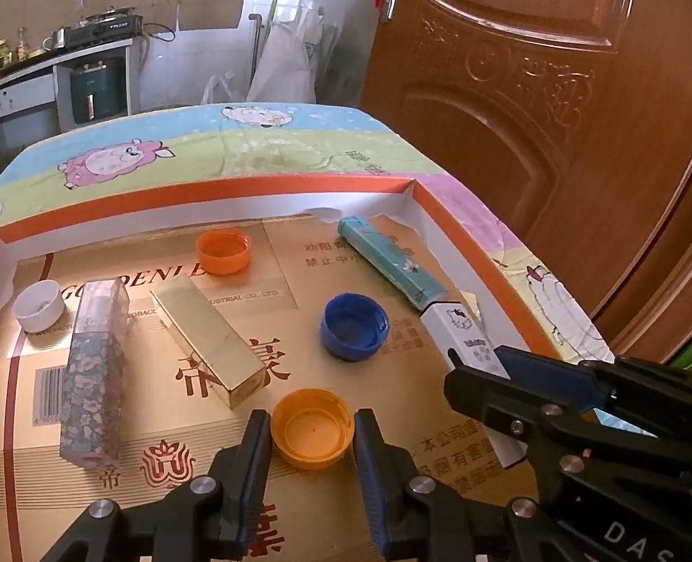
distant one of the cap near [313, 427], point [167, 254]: point [167, 254]
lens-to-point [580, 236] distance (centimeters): 45.4
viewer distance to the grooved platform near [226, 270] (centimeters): no grooved platform in view
